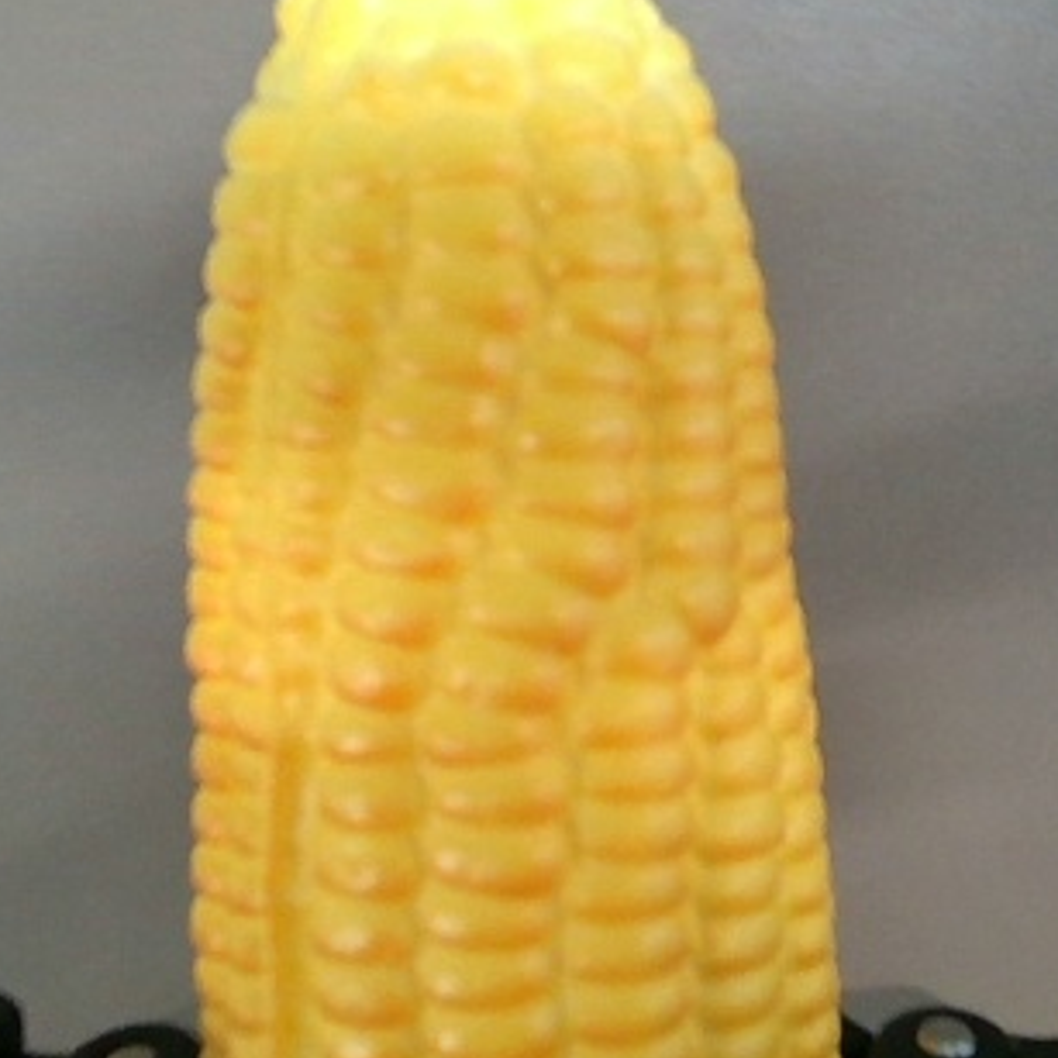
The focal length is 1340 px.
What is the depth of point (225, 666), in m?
0.095
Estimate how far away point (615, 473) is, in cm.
9.1
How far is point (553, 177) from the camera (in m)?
0.092
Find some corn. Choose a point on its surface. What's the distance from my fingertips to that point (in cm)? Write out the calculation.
Where the fingertips would meet: pixel (582, 911), depth ≈ 16.4 cm
Corn: pixel (518, 963), depth ≈ 9.1 cm
Forward = object depth - fingertip depth = 9.1 - 16.4 = -7.3 cm
Right of the fingertips ≈ 0.0 cm
Down from the fingertips ≈ -2.3 cm
Total distance = √(forward² + right² + down²) = √((-7.3)² + 0.0² + (-2.3)²) = 7.7 cm
